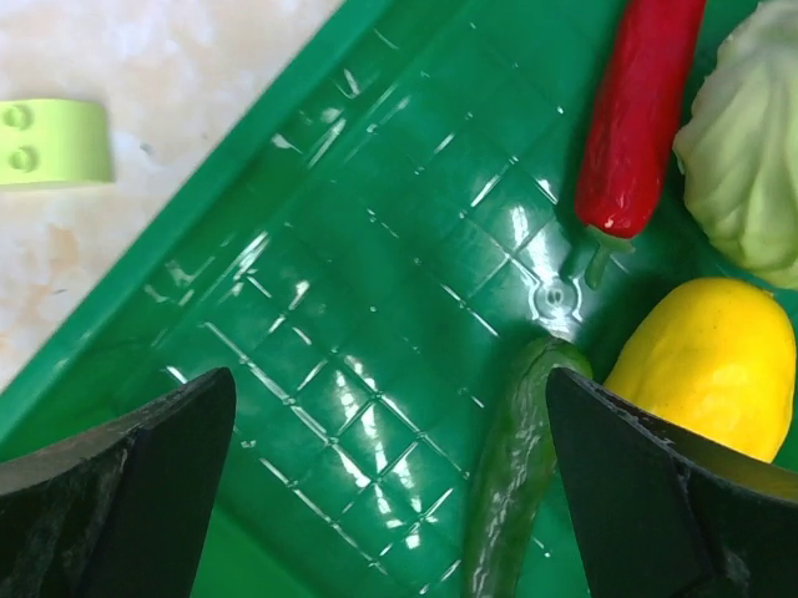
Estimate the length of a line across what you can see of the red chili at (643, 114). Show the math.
Real size ≈ 3.0 cm
Opposite edges: (594, 104), (677, 122)
Size in the image = sqrt((677 - 594)^2 + (122 - 104)^2) = 85 px
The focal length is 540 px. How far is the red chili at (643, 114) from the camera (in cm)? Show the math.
Depth = focal length * real size / size in the image = 540 * 3.0 / 85 = 19.1 cm
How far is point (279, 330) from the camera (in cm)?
23.0
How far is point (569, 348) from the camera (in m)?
0.199
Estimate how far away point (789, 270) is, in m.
0.166
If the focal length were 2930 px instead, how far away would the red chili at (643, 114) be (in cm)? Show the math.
Depth = focal length * real size / size in the image = 2930 * 3.0 / 85 = 103.4 cm
